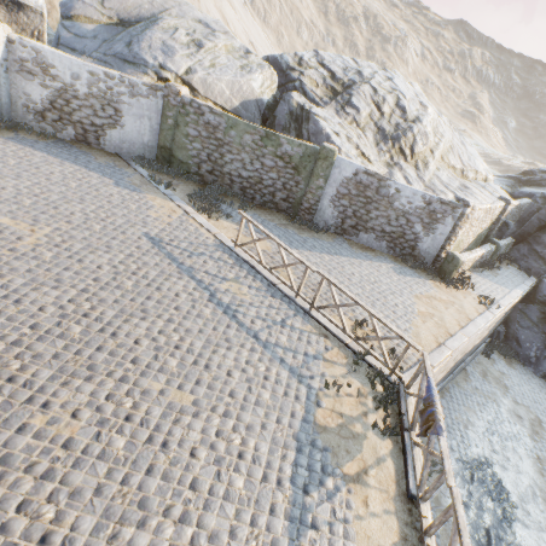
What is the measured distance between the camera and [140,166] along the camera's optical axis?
1641 cm

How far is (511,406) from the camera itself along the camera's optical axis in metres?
15.2

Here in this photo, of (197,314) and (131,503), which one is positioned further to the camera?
(197,314)

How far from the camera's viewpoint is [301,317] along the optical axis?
10.6 m

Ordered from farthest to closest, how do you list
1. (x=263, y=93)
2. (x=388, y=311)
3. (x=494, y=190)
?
1. (x=494, y=190)
2. (x=263, y=93)
3. (x=388, y=311)

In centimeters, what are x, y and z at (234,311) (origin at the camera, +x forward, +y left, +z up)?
(1004, 94, -101)

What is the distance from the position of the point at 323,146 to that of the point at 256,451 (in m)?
12.0

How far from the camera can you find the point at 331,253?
14966mm

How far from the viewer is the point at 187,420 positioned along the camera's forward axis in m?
6.86

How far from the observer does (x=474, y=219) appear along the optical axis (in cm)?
1692

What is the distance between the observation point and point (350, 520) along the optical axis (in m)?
5.97

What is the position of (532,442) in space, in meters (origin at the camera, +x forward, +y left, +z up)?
(13.60, -10.06, -6.58)

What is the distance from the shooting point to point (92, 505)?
210 inches

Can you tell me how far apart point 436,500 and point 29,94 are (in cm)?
1982

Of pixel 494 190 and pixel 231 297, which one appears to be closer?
pixel 231 297

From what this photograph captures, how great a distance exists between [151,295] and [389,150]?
1643cm

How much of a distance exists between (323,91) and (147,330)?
18.6 metres

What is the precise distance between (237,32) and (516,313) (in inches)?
1858

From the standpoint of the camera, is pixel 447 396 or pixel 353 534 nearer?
pixel 353 534

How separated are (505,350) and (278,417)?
1666 cm

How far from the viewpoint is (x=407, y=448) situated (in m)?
7.39

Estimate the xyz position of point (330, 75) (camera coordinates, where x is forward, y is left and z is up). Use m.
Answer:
(23.62, -3.51, 11.55)

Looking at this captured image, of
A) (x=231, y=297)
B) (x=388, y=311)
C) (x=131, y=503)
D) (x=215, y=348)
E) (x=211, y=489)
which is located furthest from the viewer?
(x=388, y=311)
